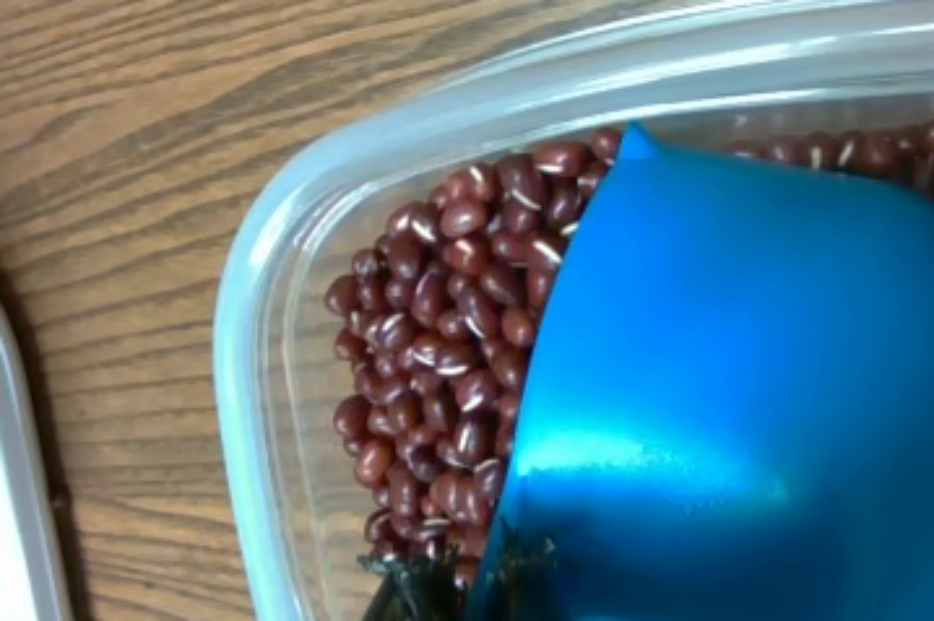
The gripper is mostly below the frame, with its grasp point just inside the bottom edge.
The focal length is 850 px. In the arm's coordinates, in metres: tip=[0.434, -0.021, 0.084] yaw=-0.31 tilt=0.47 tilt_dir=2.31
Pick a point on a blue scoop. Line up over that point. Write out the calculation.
Blue scoop: at (742, 466)
Where the gripper would land: (671, 375)
Error right in the picture: about 0.024 m
Error up in the picture: about 0.014 m, after correcting for the viewing angle (in raw pixels, the point is below the landing spot)
Picture right, in the arm's axes = (cos(yaw), sin(yaw)) = (cos(-0.31), sin(-0.31)) = (0.952, -0.305)
Picture up, in the arm's axes = (-sin(yaw), cos(yaw)) = (0.305, 0.952)
Move = error right * picture right + error up * picture up = 0.024 * (0.952, -0.305) + 0.014 * (0.305, 0.952) = (0.027, 0.006) m
Target = tip + move = (0.434, -0.021) + (0.027, 0.006) = (0.461, -0.015) m
Length of the move = sqrt(0.027^2 + 0.006^2) = 0.028 m
Lined up already (within 0.02 m)? 0.028 >= 0.02, so no
